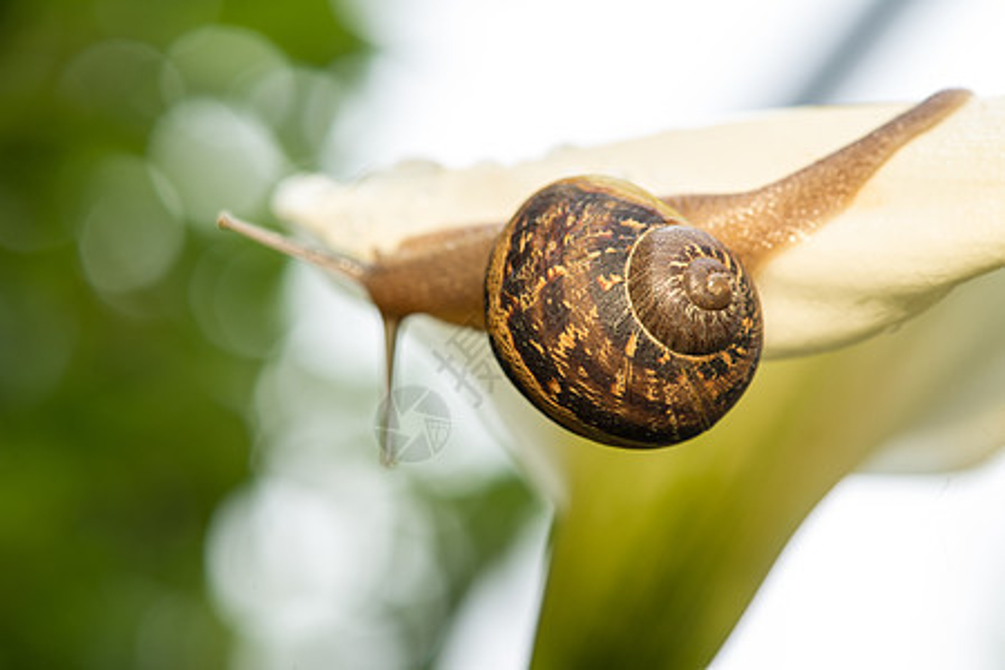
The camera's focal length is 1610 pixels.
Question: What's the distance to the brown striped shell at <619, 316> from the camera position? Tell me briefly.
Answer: 16.1 cm from the camera.

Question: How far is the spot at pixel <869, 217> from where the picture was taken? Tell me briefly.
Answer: About 16.6 cm.

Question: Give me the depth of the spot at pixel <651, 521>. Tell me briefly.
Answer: Around 17.8 cm.

